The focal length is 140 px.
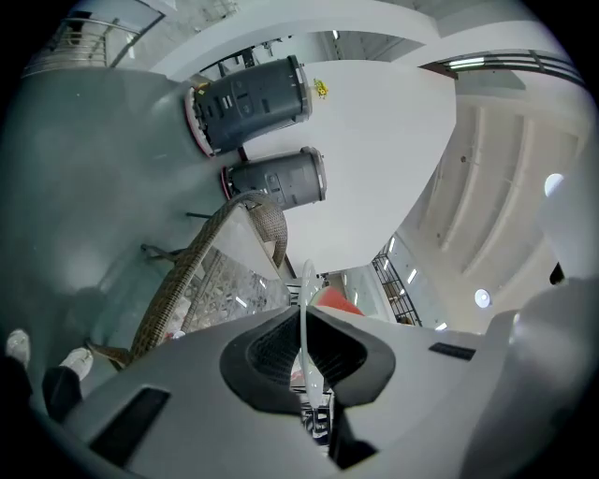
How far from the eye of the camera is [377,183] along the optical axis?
6.378ft

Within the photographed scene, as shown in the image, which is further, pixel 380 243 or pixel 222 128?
pixel 380 243

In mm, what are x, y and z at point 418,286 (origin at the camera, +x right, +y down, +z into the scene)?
(5548, 2304, 5305)

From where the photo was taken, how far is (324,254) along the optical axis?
114.86 inches

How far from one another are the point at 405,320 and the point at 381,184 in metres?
4.250

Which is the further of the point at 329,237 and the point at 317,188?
the point at 329,237

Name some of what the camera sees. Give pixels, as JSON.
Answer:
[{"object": "watermelon", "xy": [335, 301]}]

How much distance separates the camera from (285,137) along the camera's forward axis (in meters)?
1.540

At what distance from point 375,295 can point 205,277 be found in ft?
16.389

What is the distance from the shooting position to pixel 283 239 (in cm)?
92.5

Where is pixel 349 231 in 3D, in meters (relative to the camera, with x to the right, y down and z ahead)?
(0.910, -0.119, 2.551)

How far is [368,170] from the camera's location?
182.5 centimetres

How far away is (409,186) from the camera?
1.946 m

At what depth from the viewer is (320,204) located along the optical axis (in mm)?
2192

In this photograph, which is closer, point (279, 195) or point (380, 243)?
point (279, 195)

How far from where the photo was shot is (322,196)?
1.369m

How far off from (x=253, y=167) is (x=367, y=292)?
5.104m

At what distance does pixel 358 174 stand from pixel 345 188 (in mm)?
283
